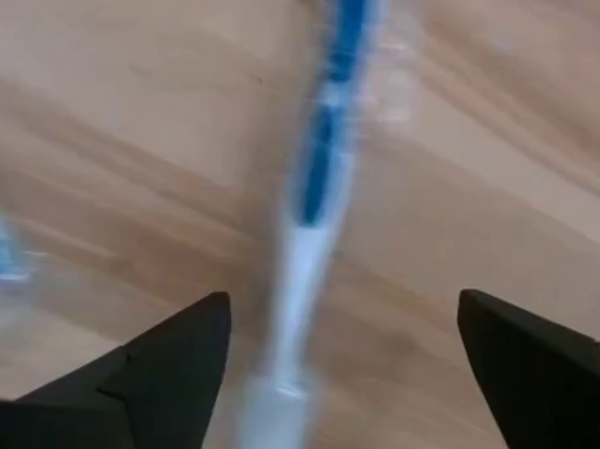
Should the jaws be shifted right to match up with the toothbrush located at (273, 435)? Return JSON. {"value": false}
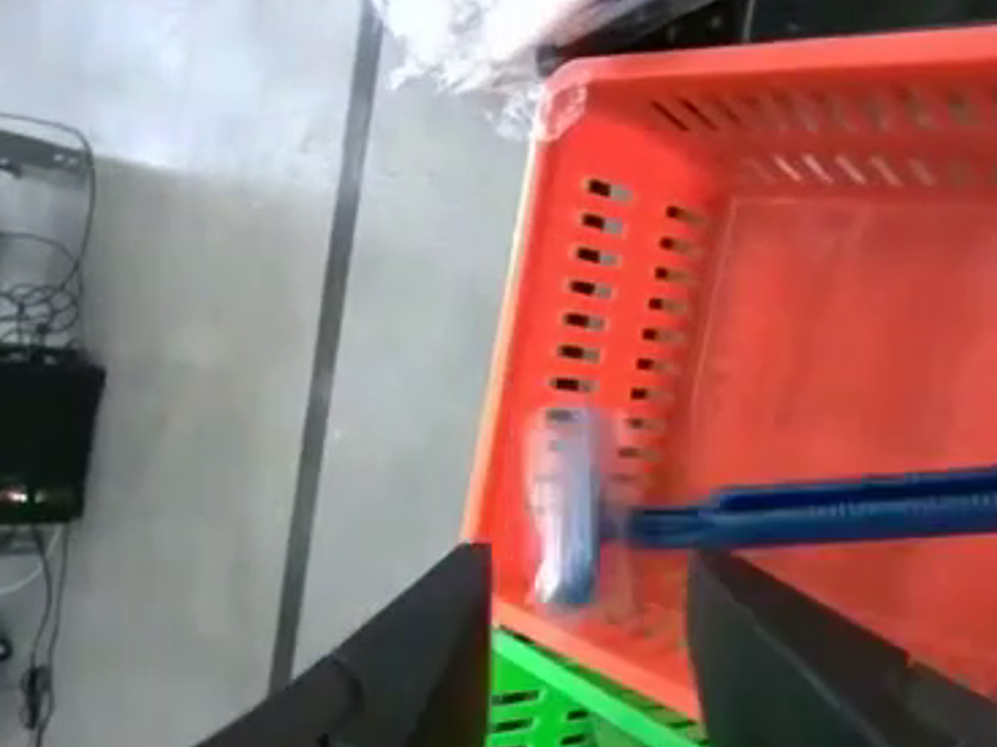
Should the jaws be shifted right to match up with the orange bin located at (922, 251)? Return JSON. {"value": true}
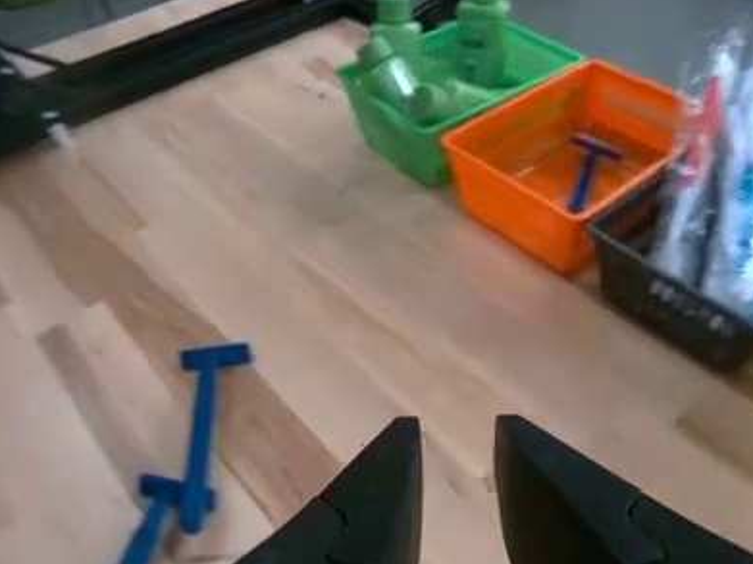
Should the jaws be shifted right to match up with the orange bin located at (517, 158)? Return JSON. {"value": true}
